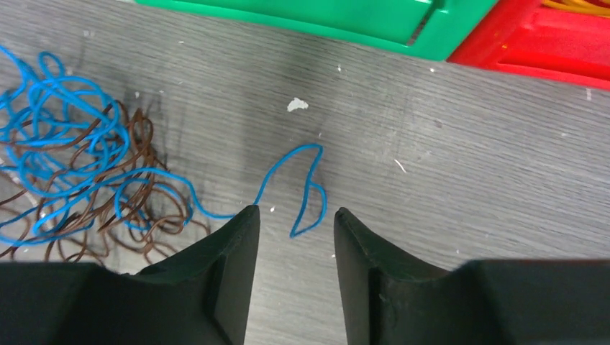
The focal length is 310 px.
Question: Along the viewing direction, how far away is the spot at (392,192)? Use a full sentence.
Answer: Judging by eye, the spot at (392,192) is 6.9 inches from the camera.

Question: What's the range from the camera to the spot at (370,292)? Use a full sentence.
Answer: The spot at (370,292) sits 2.6 inches from the camera.

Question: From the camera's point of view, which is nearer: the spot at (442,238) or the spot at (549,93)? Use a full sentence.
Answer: Of the spot at (442,238) and the spot at (549,93), the lower depth value goes to the spot at (549,93).

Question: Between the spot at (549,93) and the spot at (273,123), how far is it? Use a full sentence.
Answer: In the real scene, the spot at (273,123) and the spot at (549,93) are separated by 5.4 inches, point to point.

